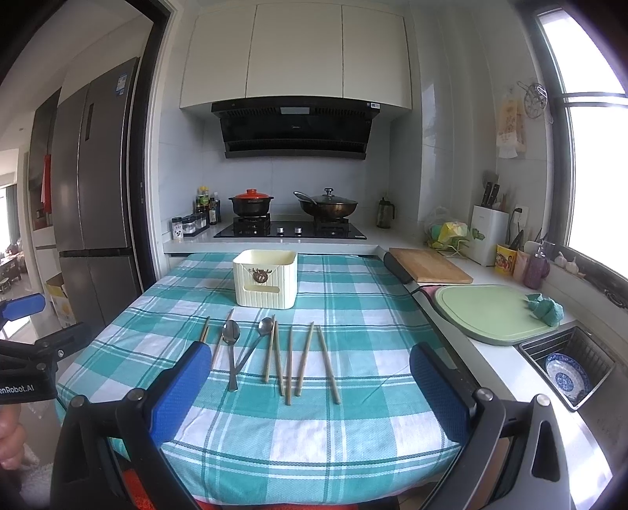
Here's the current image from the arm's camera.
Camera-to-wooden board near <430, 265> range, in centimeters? From where the picture was taken, the wooden board near <430, 265> is about 76.7 cm away.
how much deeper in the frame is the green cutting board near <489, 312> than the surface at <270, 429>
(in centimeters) The distance from the camera to the green cutting board near <489, 312> exceeds that to the surface at <270, 429> by 16.9 cm.
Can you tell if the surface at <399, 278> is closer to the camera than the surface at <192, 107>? yes
